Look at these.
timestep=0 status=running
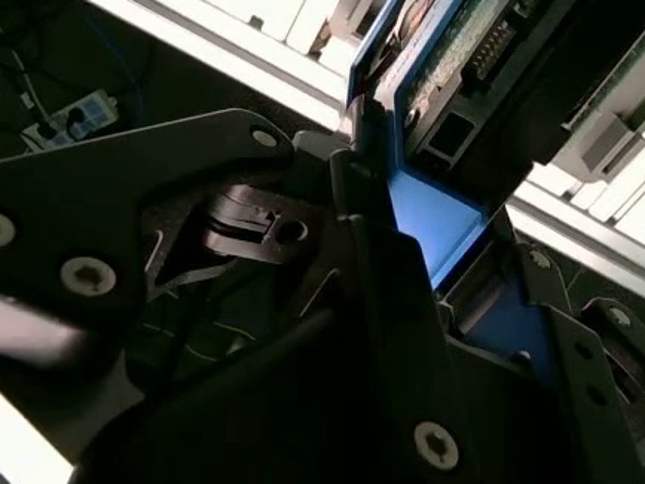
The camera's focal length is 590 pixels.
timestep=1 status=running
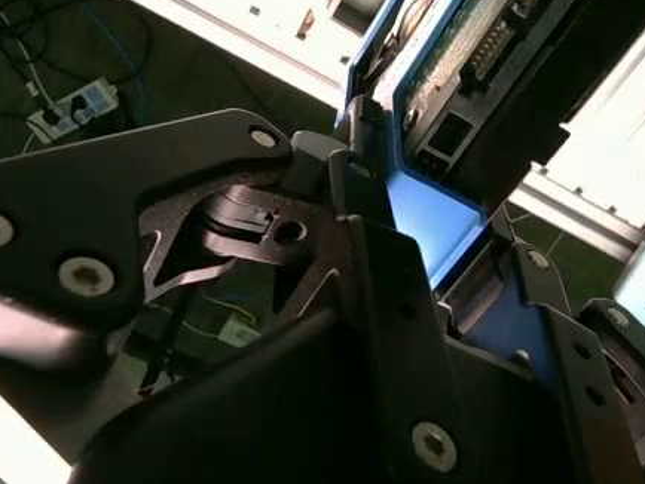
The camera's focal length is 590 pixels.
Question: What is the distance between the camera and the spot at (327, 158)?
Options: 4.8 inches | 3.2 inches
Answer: 4.8 inches

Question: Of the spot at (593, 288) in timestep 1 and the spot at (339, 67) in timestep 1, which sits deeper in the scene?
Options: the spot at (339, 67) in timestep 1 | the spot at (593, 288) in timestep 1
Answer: the spot at (593, 288) in timestep 1

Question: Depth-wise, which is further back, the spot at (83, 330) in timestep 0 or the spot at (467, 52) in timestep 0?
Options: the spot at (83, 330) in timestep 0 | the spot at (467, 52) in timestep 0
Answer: the spot at (467, 52) in timestep 0

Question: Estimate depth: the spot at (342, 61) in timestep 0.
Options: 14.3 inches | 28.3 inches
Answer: 14.3 inches

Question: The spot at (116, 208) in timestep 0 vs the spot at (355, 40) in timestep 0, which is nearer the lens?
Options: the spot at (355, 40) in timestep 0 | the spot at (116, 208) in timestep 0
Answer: the spot at (116, 208) in timestep 0

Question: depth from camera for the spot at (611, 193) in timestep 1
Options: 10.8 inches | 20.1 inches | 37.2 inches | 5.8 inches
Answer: 20.1 inches

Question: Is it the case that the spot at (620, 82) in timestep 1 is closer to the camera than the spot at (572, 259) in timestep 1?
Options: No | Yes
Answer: Yes

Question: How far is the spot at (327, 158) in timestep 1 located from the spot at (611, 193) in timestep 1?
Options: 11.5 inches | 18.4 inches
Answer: 18.4 inches

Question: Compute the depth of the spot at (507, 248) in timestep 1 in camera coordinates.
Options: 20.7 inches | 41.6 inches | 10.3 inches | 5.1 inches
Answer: 5.1 inches

